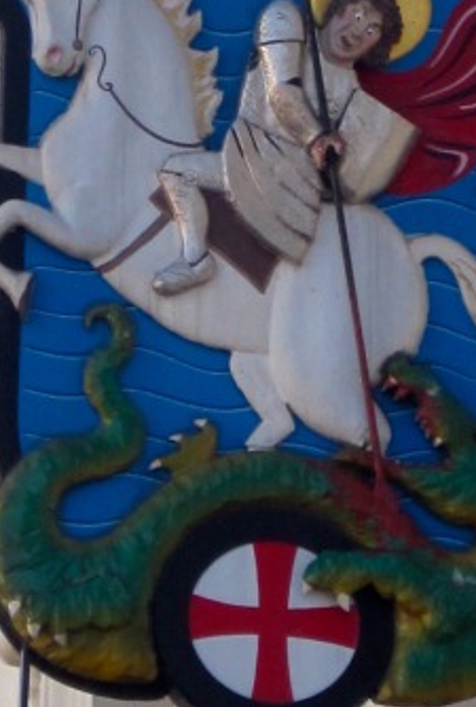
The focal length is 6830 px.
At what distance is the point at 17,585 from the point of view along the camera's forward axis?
36.3ft

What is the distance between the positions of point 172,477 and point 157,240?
1.50 feet

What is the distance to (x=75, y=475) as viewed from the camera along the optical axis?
11.1m

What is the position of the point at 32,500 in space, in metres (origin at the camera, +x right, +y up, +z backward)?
(-0.33, -0.24, -11.10)

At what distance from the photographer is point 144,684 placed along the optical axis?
1109 centimetres

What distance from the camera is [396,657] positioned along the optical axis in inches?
440

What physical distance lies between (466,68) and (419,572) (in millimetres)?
957

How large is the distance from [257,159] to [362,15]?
1.07 ft

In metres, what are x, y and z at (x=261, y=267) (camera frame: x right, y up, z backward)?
(0.04, 0.14, -11.55)

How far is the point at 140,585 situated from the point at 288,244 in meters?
0.78

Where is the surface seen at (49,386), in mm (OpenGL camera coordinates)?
(-310, -54, -11249)

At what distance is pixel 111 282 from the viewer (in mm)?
11379

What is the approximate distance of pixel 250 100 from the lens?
11.6 m

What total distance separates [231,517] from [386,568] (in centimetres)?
27

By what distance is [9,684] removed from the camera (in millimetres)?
20326

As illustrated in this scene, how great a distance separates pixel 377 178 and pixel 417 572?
2.55ft

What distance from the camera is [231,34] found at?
459 inches

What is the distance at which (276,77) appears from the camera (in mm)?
11589
